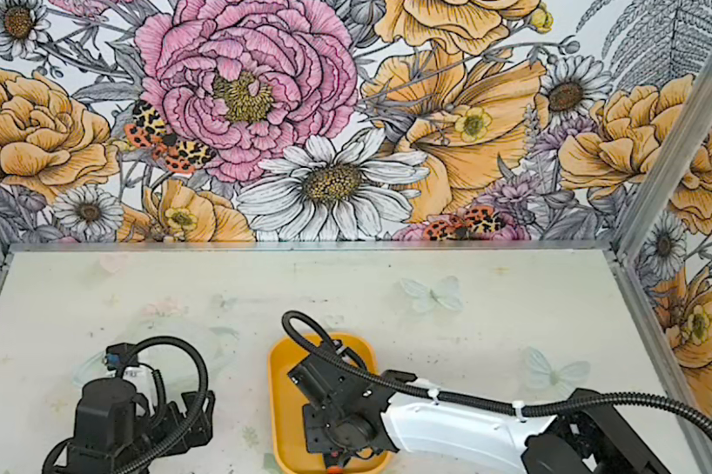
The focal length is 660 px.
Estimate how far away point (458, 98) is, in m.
1.049
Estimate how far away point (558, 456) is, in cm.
50.9
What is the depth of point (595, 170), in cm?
115.8
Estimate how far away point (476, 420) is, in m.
0.590
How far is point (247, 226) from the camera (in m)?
1.249
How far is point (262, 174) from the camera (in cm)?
115.8
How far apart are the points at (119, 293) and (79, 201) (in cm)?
18.7
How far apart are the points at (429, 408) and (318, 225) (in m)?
0.672
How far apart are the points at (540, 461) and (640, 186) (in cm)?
87.1
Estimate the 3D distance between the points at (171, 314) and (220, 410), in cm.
21.4
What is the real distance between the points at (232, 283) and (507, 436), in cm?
70.9
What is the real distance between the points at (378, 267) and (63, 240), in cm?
60.5
